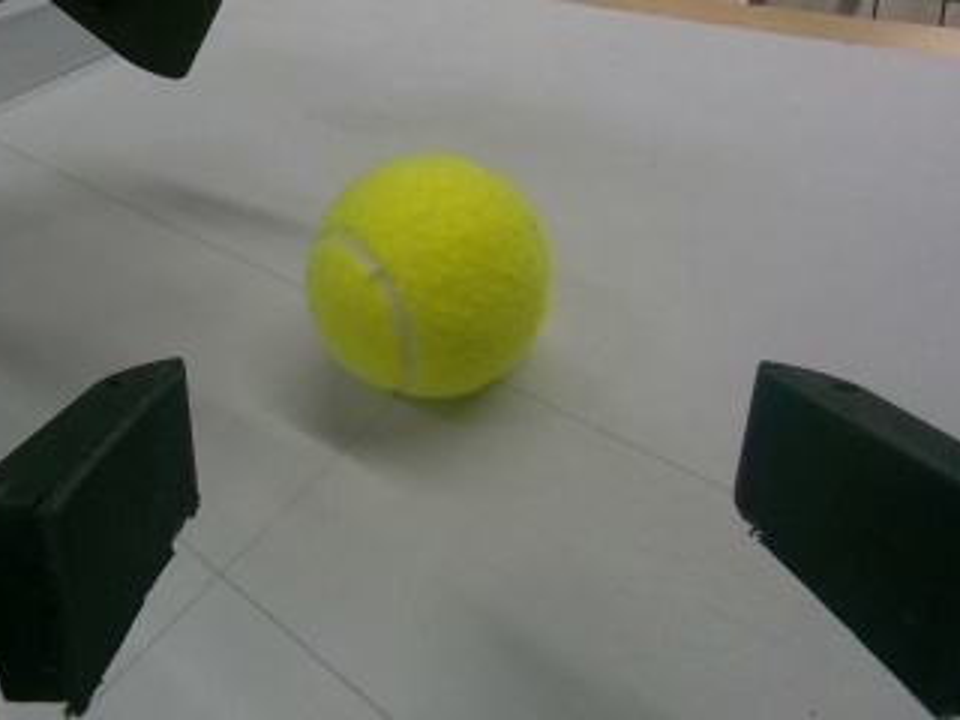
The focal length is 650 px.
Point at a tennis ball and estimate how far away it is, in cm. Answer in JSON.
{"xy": [430, 274], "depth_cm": 15.2}
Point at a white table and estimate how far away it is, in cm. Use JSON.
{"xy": [742, 193], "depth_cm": 25.5}
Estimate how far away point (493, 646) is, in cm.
14.4
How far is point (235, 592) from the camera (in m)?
0.159
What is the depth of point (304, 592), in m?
0.157
